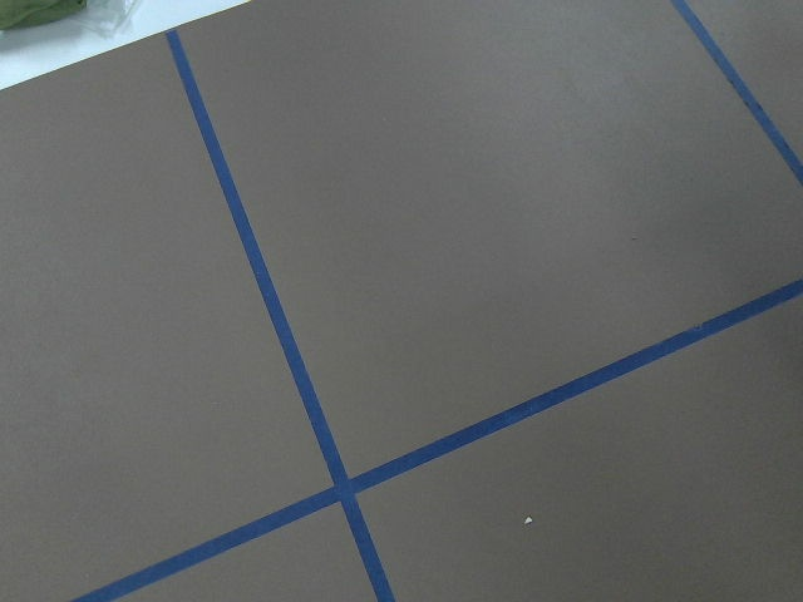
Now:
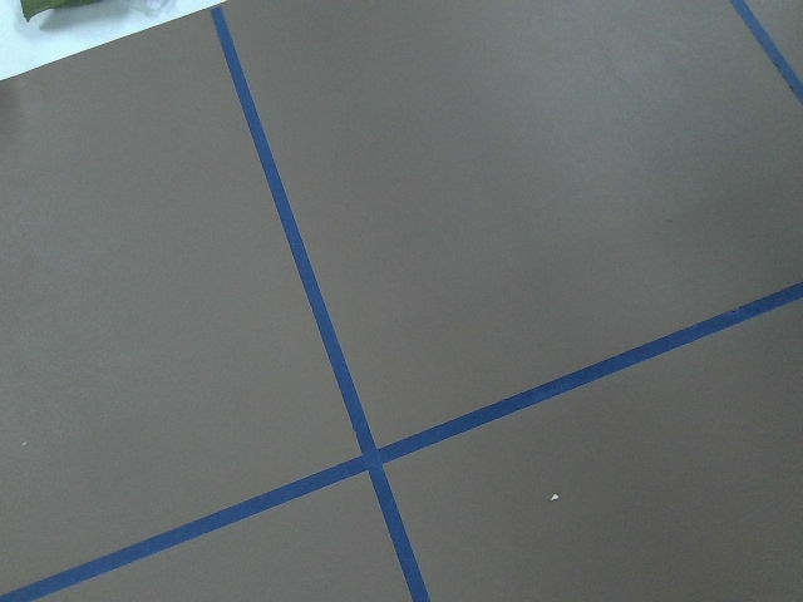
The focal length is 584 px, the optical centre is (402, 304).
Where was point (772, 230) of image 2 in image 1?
[732, 245]
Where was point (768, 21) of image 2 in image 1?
[722, 39]
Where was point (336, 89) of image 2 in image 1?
[298, 112]
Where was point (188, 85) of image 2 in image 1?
[146, 111]
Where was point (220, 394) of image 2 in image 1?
[186, 429]
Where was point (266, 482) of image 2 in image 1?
[236, 518]
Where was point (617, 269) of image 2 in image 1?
[584, 288]
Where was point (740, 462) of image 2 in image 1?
[709, 477]
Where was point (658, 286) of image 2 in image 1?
[623, 304]
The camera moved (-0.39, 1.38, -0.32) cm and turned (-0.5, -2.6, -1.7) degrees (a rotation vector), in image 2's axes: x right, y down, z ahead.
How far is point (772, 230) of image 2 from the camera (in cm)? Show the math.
In image 1: (732, 245)
Lens distortion: small
Without the rotation = (732, 245) rotated by (0.5, 2.6, 1.7) degrees = (770, 249)
Disparity in y = 249 - 230 = 19 px
Pixels from centre = 249 - 304 = -55 px
Depth = (focal length * move down - pixels from centre * move ahead) / disparity = (584 * 1.38 - (-55) * (-0.32)) / 19 = (805.92 - 17.6) / 19 = 788.32 / 19 = 41.5 cm
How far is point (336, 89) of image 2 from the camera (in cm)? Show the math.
In image 1: (298, 112)
Lens distortion: small
Without the rotation = (298, 112) rotated by (0.5, 2.6, 1.7) degrees = (331, 105)
Disparity in y = 105 - 89 = 16 px
Pixels from centre = 105 - 304 = -199 px
Depth = (focal length * move down - pixels from centre * move ahead) / disparity = (584 * 1.38 - (-199) * (-0.32)) / 16 = (805.92 - 63.68) / 16 = 742.24 / 16 = 46.4 cm
